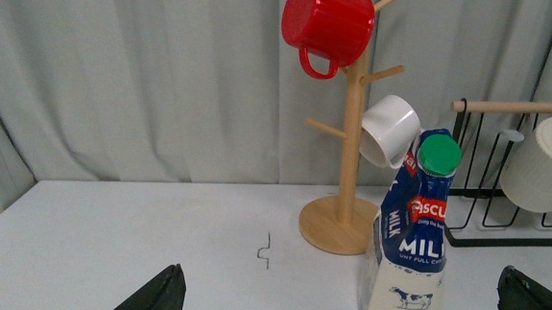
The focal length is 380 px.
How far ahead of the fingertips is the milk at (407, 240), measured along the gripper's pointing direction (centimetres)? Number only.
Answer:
16.6
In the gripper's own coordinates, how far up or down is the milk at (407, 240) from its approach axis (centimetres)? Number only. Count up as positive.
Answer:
-11.9
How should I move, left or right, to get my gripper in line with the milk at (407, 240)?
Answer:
right
